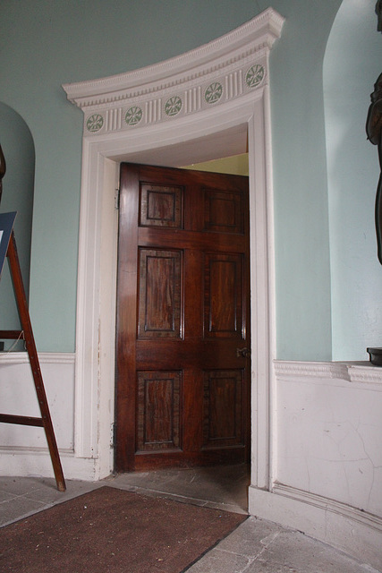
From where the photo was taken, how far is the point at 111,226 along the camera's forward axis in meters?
3.16

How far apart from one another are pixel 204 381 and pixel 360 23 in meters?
2.34

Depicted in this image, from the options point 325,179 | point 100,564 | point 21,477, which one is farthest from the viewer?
point 21,477

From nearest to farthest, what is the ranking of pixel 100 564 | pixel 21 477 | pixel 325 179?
pixel 100 564 < pixel 325 179 < pixel 21 477

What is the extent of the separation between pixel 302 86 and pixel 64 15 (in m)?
1.99

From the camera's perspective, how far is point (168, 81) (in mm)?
2904

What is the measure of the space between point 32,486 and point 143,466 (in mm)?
716

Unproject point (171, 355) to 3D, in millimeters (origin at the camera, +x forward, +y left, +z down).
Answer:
(3148, 138, 487)

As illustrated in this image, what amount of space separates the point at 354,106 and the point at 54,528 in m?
2.57

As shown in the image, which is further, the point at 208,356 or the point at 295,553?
the point at 208,356

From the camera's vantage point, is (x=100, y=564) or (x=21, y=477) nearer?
(x=100, y=564)

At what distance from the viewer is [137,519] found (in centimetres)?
226

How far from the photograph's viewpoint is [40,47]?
3.29 m

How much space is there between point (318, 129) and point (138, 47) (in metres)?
1.53

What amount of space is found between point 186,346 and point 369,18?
2.20m

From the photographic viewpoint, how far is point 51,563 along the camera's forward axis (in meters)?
1.83

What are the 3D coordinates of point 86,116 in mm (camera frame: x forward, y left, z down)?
(3146, 735, -1191)

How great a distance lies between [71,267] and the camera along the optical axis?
306 cm

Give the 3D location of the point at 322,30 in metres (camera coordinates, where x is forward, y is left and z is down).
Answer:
(2.26, -0.66, -1.29)

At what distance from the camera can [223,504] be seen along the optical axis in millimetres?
2498

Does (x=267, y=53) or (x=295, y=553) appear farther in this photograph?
(x=267, y=53)

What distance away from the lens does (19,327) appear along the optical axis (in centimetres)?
330

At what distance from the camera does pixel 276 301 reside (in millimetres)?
2418
